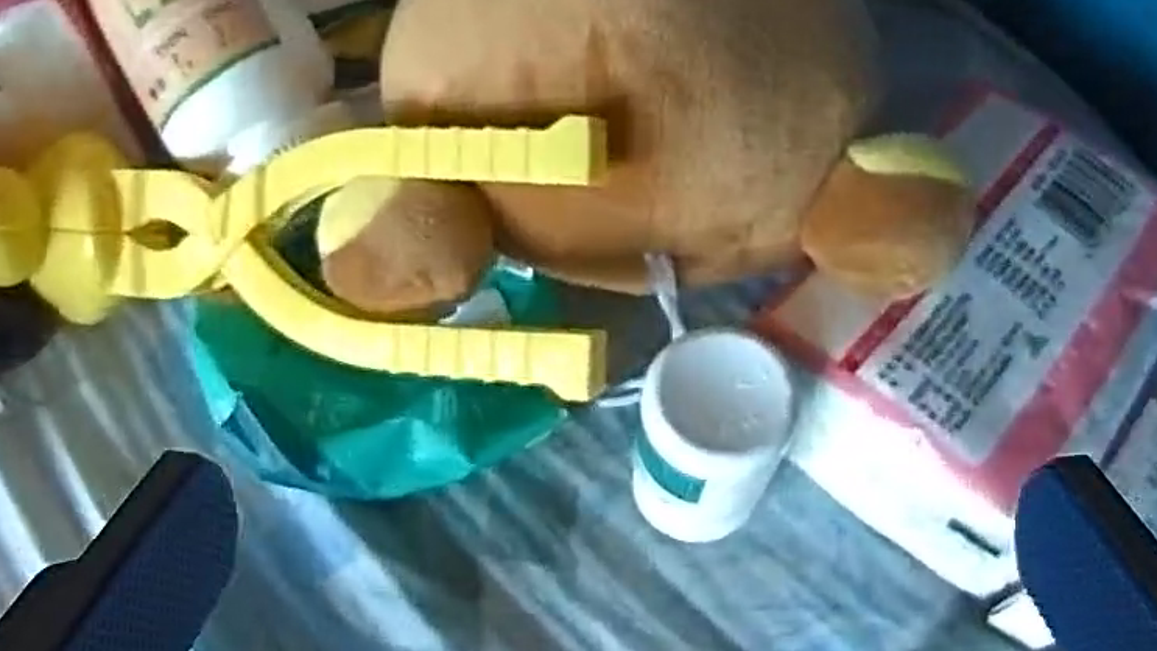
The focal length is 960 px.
Q1. The white medicine bottle at pixel (x=184, y=24) should sit in the middle of the final image. Adding canvas is not allowed, only trimming: which side, right or left?
A1. right

Q2. If some code reports x(the white medicine bottle at pixel (x=184, y=24)) > x(the brown plush bear) for this photo, which way across the image, left or right, does its x-axis run?
A2. left

Q3. Looking from the bottom of the picture upward, is the brown plush bear seen later than the pink-and-white packet at pixel (x=1000, y=330)?
A3. yes

Q4. Which image half, right or left, should the arm drop a lid in so it shares a side with the pink-and-white packet at pixel (x=1000, y=330)?
A4. right

Q5. If objects in the photo were listed from top to bottom, which of the white medicine bottle at pixel (x=184, y=24) or the pink-and-white packet at pixel (x=1000, y=330) would come later?
A5. the pink-and-white packet

